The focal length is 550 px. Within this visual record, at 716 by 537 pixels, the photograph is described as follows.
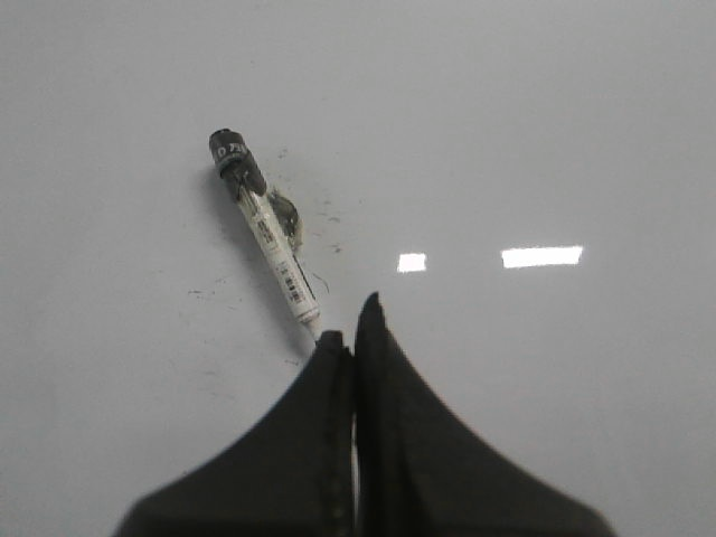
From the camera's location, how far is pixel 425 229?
1.087ft

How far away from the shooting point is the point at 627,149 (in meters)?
0.333

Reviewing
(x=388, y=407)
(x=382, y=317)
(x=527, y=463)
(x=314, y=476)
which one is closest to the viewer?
(x=314, y=476)

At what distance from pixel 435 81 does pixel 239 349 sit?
20.1 centimetres

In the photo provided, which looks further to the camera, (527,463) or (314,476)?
(527,463)

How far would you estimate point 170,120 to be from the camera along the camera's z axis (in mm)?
337

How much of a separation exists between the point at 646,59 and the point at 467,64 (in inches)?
4.25

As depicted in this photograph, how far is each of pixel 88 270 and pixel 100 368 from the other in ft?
0.191

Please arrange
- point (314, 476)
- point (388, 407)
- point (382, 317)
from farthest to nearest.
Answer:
point (382, 317)
point (388, 407)
point (314, 476)

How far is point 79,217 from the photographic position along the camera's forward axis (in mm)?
331

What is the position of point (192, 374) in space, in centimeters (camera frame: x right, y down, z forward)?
(-9.7, 7.6, 32.2)

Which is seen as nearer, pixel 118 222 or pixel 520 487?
pixel 520 487

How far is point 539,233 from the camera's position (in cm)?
33.0

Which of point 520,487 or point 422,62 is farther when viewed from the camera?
point 422,62

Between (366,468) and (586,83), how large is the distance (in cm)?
30.6

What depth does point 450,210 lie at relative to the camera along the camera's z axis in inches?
13.08

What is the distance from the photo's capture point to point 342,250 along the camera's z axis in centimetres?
33.0

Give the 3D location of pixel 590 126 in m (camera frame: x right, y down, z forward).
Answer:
(0.140, -0.071, 0.335)

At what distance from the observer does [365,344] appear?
0.369 ft

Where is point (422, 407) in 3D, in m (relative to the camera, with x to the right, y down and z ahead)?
(0.010, 0.026, 0.087)

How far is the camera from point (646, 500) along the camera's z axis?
1.030 ft

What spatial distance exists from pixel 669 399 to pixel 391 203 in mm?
198

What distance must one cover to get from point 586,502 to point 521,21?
0.287 meters
